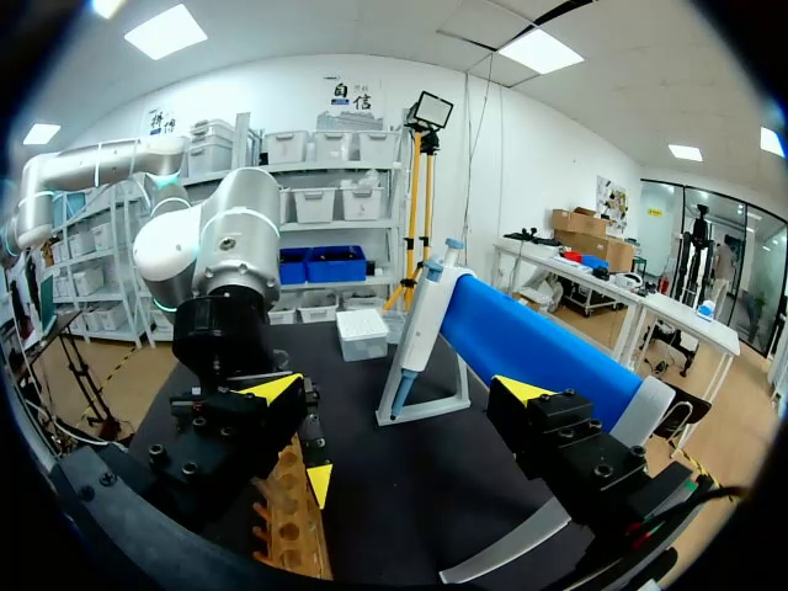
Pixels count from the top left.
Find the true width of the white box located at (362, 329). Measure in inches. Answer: 4 inches wide.
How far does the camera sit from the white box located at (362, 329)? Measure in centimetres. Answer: About 57 centimetres.
